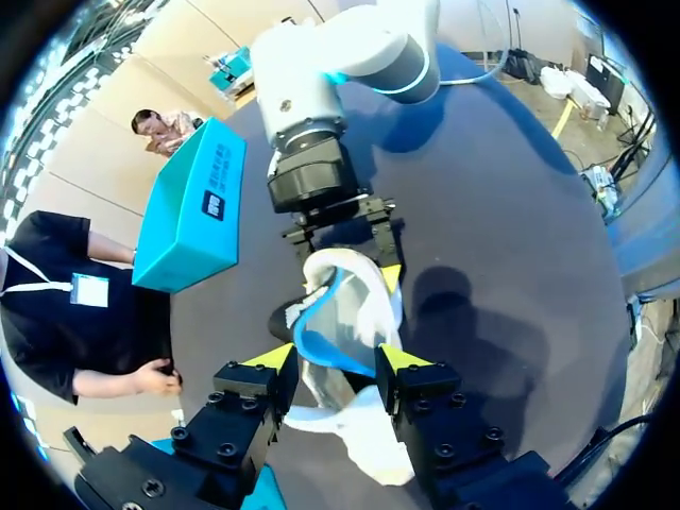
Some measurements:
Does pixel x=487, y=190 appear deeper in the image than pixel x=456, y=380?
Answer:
Yes
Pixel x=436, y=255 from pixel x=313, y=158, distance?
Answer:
7.2 in
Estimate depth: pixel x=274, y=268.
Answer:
14.4 in
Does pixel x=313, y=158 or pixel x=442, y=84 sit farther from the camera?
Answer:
Pixel x=442, y=84
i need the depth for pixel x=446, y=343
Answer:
9.1 in
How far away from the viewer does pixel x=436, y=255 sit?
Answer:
10.4 in
